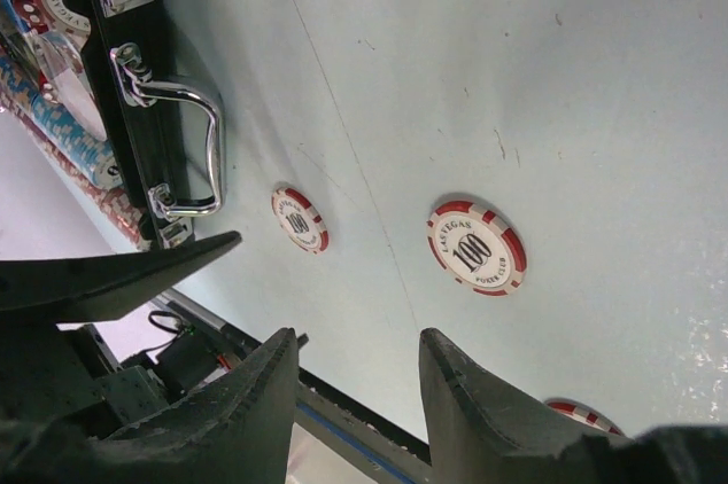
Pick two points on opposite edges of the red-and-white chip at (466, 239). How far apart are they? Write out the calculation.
Physical size ~ 3.9 cm
Opposite edges: (434, 211), (518, 284)
Apparent size = sqrt((518 - 434)**2 + (284 - 211)**2) = 111 px
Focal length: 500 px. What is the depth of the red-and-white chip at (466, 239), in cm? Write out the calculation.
Depth = focal length * physical size / apparent size = 500 * 3.9 / 111 = 17.6 cm
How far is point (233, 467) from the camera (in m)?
0.077
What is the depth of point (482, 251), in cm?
17.5
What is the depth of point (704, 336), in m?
0.136
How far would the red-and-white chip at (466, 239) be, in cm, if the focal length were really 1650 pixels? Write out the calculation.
Depth = focal length * physical size / apparent size = 1650 * 3.9 / 111 = 58.0 cm
